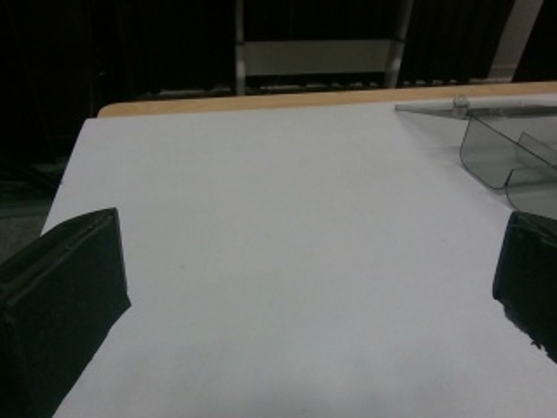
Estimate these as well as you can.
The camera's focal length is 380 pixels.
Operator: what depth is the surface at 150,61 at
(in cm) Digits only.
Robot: 169.2
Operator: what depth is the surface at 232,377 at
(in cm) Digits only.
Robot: 17.6
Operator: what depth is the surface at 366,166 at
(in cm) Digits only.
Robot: 34.0
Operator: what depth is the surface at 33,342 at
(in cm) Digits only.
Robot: 6.1
